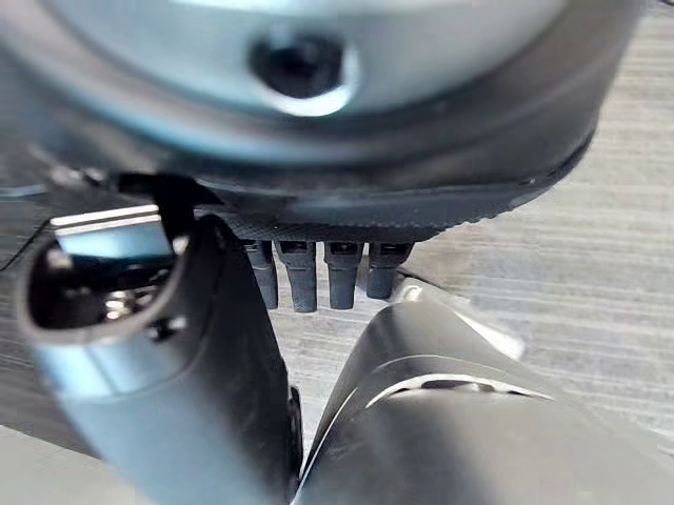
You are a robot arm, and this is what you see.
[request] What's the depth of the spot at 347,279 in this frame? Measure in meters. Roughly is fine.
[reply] I'd estimate 0.17 meters.
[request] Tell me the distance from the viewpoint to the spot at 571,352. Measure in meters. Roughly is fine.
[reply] Its depth is about 0.53 meters.
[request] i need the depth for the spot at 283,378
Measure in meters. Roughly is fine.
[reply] Close to 0.09 meters.
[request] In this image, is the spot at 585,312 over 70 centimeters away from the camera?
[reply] no
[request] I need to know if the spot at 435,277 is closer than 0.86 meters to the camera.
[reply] yes
